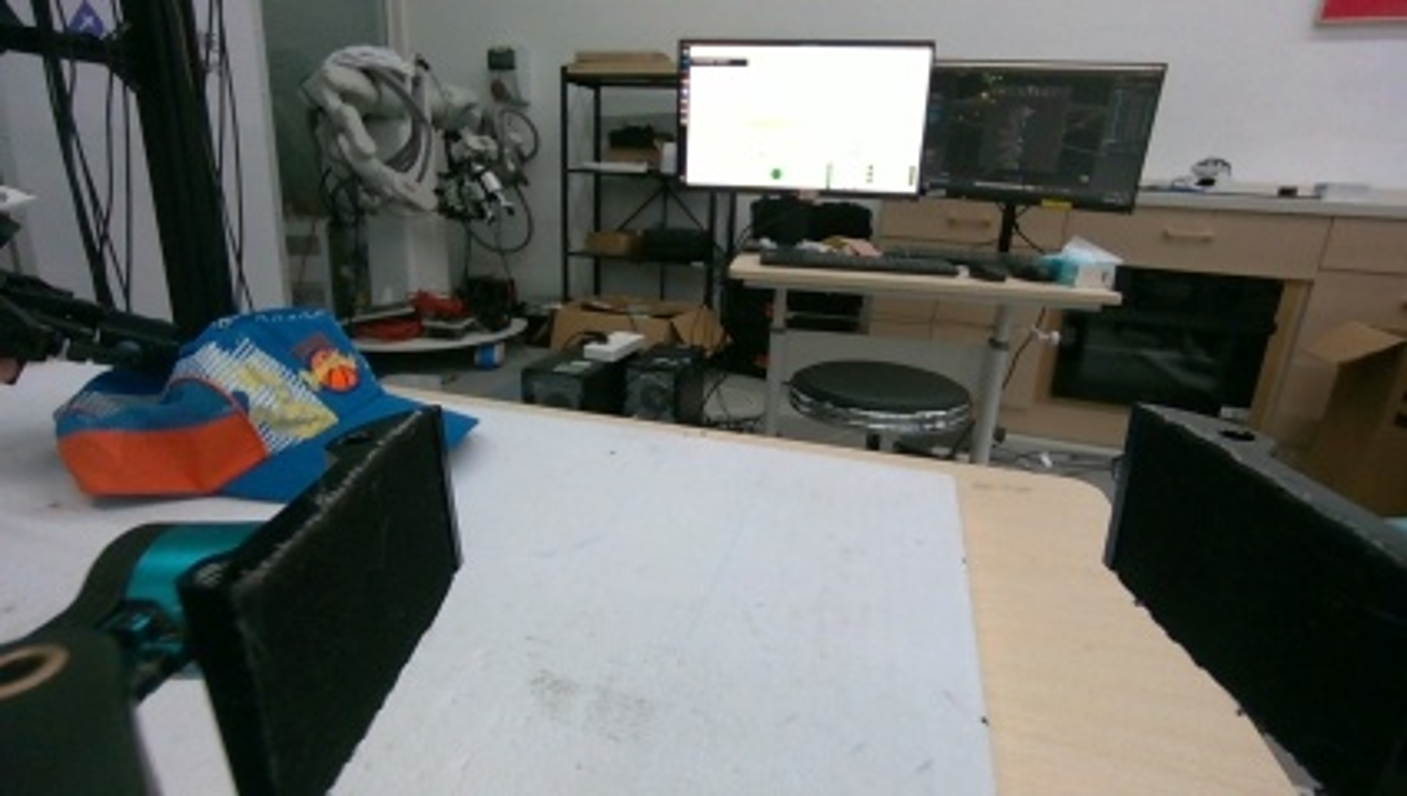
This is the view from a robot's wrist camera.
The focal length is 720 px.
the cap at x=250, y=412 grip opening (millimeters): 109
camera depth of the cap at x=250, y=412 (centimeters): 42.3
